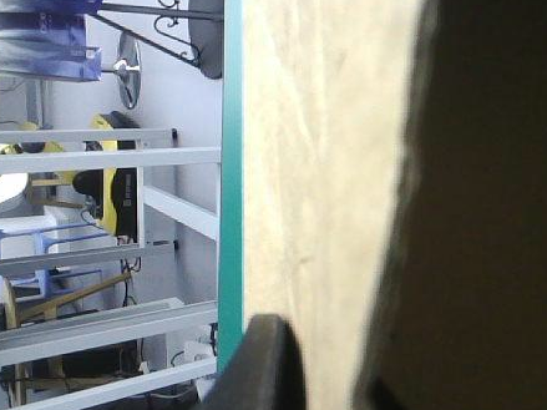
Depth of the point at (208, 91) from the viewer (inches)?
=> About 115.2 in from the camera.
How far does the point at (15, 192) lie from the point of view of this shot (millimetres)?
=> Estimated at 3928 mm.
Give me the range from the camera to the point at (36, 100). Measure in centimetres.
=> Its depth is about 493.4 cm.
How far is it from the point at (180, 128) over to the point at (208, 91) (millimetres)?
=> That's roughly 415 mm.
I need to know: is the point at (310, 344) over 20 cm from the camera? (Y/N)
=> N.
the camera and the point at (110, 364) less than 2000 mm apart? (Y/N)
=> N.
